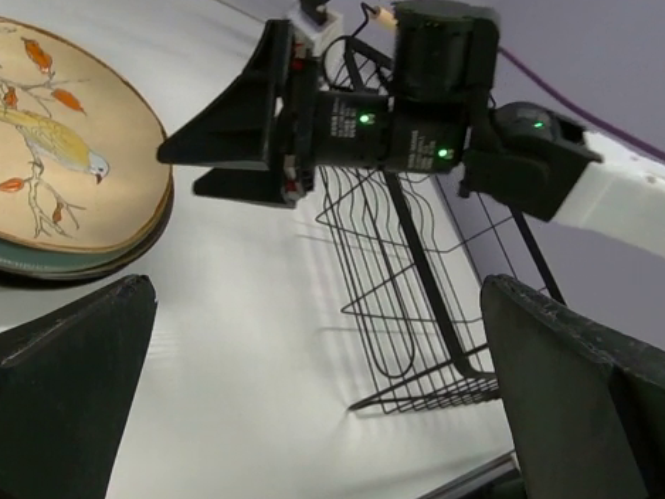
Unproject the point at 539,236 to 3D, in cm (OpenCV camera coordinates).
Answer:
(35.1, -2.3, 93.6)

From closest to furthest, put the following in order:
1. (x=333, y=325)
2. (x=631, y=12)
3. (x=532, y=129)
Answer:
(x=532, y=129), (x=333, y=325), (x=631, y=12)

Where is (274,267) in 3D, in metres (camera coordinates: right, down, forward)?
(-0.062, 0.018, 0.592)

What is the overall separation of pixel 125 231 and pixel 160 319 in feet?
0.294

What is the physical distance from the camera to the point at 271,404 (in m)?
0.501

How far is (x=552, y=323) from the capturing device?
0.345 ft

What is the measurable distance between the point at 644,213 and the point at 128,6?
0.581 metres

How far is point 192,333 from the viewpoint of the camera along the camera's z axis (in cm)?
47.7

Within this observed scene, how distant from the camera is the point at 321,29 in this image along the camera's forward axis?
41.2 centimetres

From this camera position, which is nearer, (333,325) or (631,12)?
(333,325)

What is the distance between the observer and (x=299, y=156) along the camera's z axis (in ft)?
1.219

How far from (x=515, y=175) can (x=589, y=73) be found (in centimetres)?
65.4

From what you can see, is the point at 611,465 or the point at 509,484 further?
the point at 509,484

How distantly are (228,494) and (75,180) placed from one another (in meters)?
0.262

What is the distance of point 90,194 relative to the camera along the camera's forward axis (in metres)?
0.404

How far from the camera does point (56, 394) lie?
0.334 ft

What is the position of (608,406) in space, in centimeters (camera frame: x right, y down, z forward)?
(4.1, 2.3, 8.3)

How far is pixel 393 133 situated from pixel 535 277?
64.2 cm

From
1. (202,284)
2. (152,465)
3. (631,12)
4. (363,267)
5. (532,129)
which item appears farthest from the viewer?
(631,12)

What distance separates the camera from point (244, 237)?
582 millimetres

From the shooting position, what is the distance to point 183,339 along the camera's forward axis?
0.467 meters

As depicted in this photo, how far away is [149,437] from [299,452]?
0.475 feet
